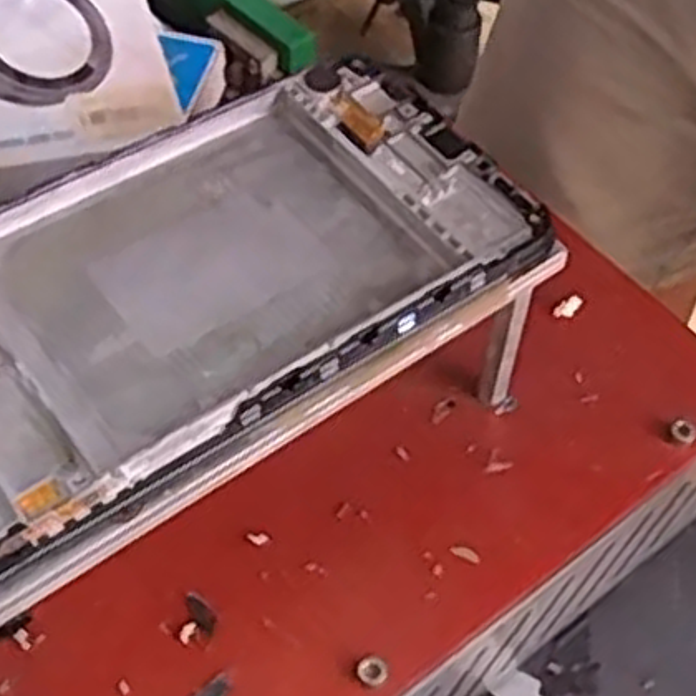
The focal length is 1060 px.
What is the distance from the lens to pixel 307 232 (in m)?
0.230

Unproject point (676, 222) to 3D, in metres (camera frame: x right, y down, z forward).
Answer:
(0.198, -0.075, 0.634)

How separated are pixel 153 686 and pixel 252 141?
0.122 m

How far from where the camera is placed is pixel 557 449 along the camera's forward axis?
266mm

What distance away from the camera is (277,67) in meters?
0.414

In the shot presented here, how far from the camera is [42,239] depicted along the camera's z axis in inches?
8.84

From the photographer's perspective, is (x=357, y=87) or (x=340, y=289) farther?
(x=357, y=87)

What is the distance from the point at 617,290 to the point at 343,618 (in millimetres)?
119

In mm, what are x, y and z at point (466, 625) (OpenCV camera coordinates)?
(27, 63, 238)

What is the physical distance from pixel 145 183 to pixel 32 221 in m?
0.026

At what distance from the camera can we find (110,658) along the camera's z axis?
0.231m

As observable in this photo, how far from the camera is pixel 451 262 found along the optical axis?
0.719 feet

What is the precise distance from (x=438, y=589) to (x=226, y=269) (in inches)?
3.45

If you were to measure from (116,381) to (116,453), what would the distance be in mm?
16

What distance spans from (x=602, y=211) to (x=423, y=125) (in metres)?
0.410

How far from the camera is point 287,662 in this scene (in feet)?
0.760

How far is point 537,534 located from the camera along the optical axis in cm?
25.3

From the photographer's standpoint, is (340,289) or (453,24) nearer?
(340,289)

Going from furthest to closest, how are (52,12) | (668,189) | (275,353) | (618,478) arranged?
(668,189) → (52,12) → (618,478) → (275,353)

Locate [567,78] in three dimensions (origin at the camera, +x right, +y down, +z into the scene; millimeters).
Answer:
(120, -147, 577)

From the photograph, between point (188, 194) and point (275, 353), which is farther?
point (188, 194)

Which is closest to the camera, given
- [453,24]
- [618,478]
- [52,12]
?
[618,478]

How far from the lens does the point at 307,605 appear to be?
0.240 meters
